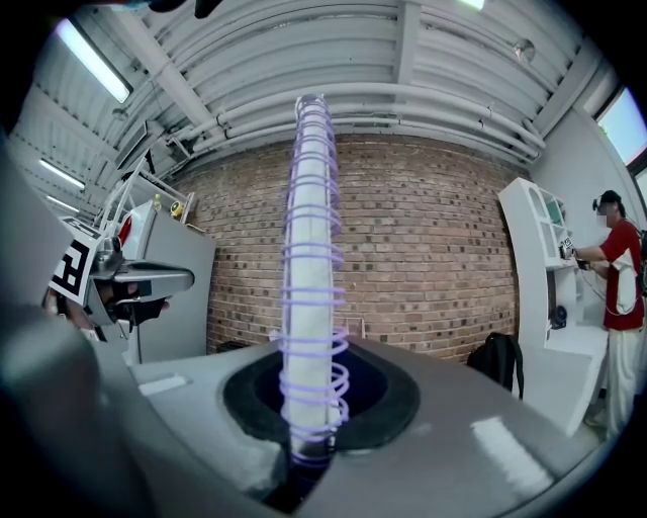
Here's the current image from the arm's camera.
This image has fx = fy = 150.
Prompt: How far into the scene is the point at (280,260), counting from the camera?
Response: The point at (280,260) has a depth from the camera of 0.974 metres.

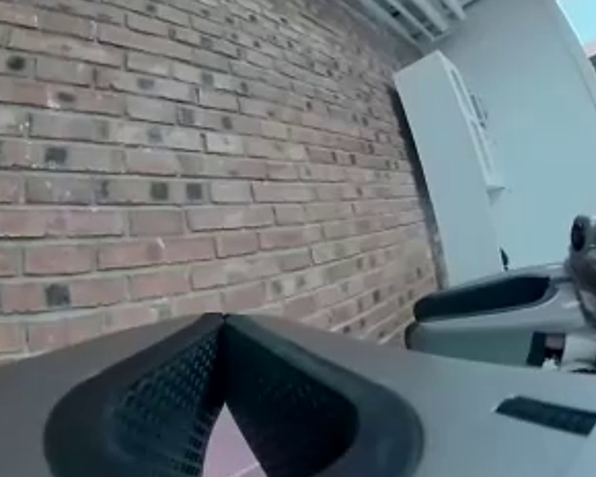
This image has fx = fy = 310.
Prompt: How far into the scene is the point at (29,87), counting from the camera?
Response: The point at (29,87) has a depth from the camera of 0.373 metres.

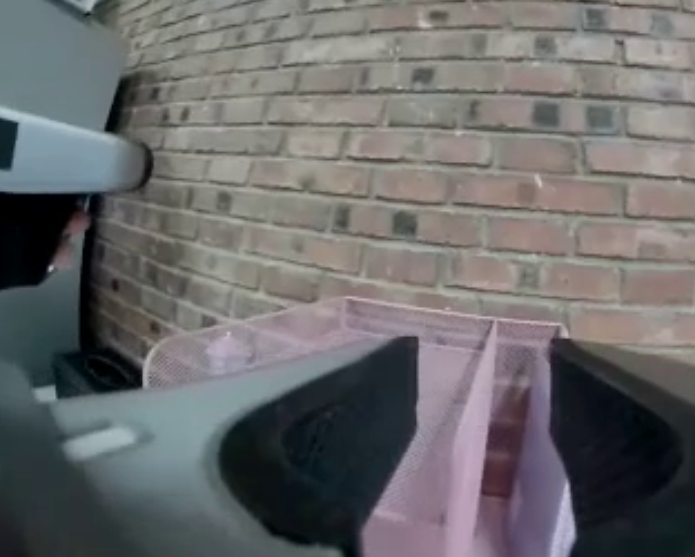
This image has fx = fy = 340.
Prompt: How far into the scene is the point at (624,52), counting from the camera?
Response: The point at (624,52) has a depth from the camera of 0.298 metres.

